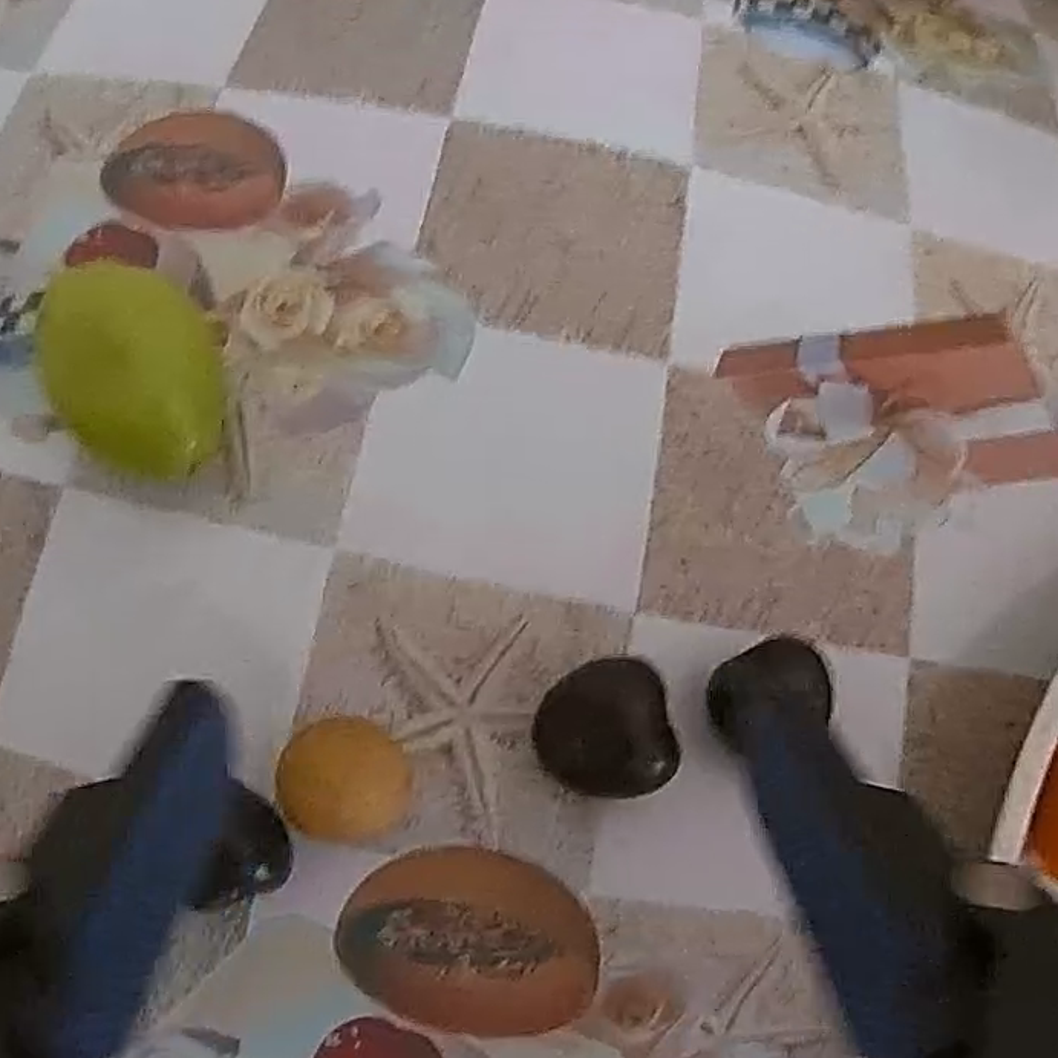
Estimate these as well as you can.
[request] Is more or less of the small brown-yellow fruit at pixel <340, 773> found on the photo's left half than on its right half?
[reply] more
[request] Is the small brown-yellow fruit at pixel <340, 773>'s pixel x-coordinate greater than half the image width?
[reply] no
